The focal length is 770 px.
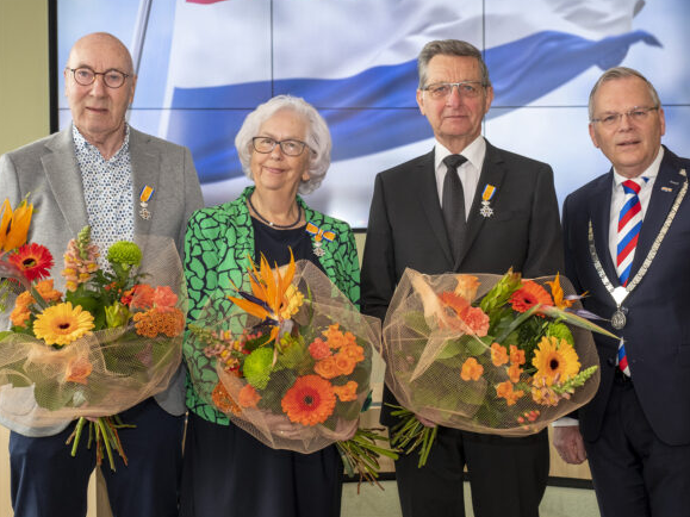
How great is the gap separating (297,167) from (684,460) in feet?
4.56

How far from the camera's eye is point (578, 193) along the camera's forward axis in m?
2.55

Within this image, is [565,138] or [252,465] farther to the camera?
[565,138]

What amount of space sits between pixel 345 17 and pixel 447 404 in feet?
13.9

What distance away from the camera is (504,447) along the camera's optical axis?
7.04 feet

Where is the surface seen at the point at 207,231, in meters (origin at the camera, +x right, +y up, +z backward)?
(-0.38, 0.07, -2.12)

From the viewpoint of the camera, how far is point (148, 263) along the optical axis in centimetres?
194

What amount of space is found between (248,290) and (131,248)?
29 centimetres

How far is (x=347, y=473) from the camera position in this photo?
2094mm

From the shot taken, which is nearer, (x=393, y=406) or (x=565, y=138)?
(x=393, y=406)

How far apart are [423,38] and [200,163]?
184 cm

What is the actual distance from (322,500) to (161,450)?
47 centimetres

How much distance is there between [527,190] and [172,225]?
1.07 meters

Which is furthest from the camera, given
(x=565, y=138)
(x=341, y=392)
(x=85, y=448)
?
(x=565, y=138)

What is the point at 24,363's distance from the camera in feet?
5.72

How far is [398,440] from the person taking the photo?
85.2 inches

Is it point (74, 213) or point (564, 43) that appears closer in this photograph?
point (74, 213)

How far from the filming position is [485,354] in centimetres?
179

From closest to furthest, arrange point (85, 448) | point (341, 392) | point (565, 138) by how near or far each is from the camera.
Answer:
1. point (341, 392)
2. point (85, 448)
3. point (565, 138)

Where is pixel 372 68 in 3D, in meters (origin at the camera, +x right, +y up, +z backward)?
(0.20, 1.37, -5.52)

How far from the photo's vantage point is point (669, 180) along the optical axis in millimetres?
2319

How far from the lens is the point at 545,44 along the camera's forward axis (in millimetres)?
5500

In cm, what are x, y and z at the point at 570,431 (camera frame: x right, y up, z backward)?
(71, -54, -240)
